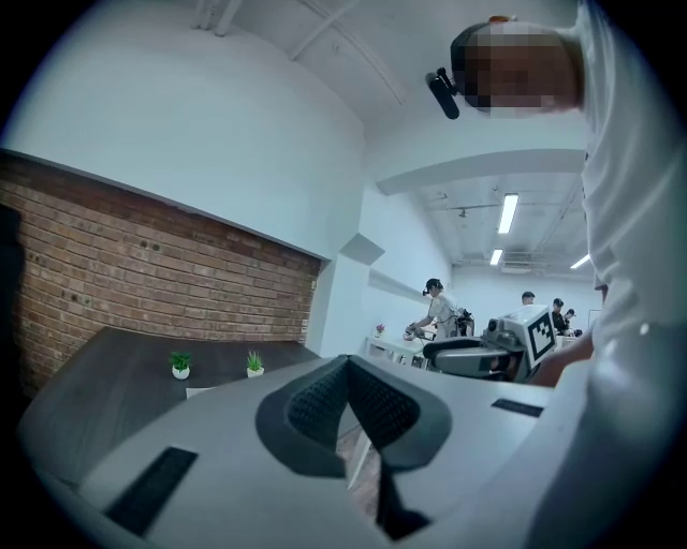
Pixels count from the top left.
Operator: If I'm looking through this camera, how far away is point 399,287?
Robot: roughly 2235 mm
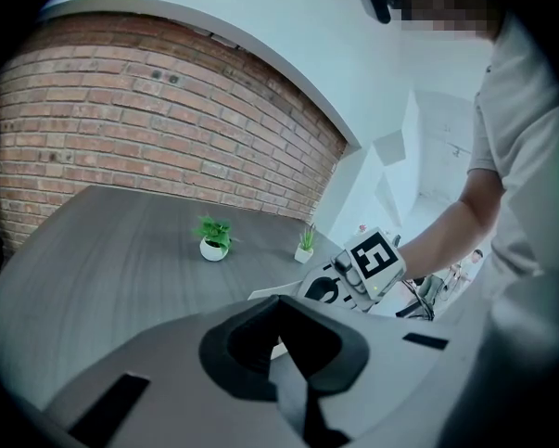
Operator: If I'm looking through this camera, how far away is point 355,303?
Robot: roughly 179 mm
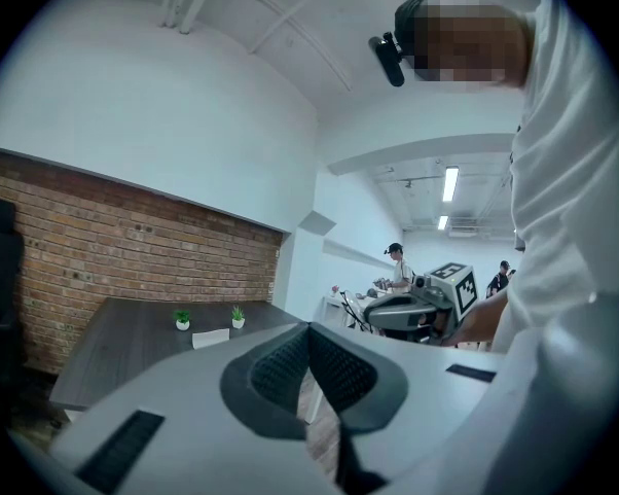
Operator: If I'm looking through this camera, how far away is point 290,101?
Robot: roughly 1273 mm
